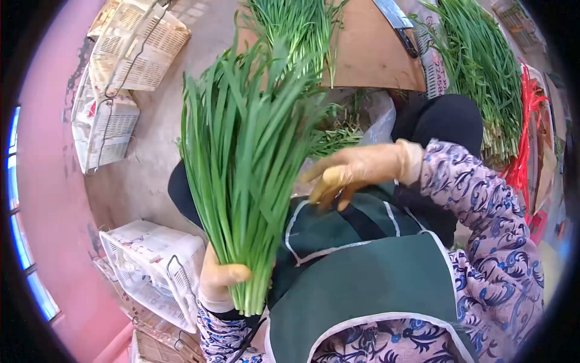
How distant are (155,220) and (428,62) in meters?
1.445

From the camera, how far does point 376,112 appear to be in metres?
0.580

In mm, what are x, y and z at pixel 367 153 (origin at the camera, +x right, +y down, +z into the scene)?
(93, -28, 224)

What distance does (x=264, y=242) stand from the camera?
0.632 ft

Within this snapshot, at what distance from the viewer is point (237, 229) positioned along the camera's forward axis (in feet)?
0.614

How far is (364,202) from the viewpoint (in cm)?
33.1

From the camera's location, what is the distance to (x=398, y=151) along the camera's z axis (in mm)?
210

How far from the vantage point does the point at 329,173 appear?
19.6 centimetres

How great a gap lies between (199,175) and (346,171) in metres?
0.171

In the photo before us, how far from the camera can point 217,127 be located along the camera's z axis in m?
0.204

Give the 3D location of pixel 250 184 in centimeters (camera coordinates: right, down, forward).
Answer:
(-4.5, 1.0, 18.7)

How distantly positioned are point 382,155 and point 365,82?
0.341m

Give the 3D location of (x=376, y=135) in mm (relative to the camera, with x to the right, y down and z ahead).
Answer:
(234, -112, 491)

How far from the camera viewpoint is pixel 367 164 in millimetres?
212

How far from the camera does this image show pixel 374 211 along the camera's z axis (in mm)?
310
